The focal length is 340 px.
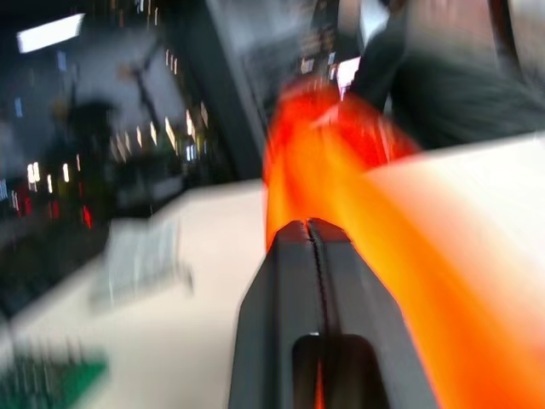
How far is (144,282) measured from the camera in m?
0.470

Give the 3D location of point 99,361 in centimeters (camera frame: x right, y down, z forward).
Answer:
(-17.1, 15.4, 32.7)

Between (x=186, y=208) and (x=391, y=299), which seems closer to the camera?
(x=391, y=299)

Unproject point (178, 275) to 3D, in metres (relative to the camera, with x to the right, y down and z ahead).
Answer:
(-0.130, 0.097, 0.464)

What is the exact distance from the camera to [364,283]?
0.214 ft

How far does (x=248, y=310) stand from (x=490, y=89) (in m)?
1.007

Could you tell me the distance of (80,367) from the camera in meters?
0.315

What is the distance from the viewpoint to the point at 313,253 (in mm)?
72

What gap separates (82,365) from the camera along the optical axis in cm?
31.8

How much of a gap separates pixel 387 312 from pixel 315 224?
33 millimetres

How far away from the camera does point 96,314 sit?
435mm

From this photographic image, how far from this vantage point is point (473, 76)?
0.852 metres

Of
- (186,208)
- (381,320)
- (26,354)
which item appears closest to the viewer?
(381,320)

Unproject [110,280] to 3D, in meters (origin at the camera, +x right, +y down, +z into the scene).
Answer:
(-0.231, 0.107, 0.475)

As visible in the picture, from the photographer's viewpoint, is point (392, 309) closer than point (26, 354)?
Yes

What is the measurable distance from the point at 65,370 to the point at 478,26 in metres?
1.147

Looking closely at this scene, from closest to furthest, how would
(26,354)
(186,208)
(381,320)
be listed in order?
1. (381,320)
2. (26,354)
3. (186,208)

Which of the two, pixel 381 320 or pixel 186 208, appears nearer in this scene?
pixel 381 320

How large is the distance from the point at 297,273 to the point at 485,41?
111.0cm

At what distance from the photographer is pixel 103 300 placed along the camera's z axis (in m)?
0.466

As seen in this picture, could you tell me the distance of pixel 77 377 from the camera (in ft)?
0.994
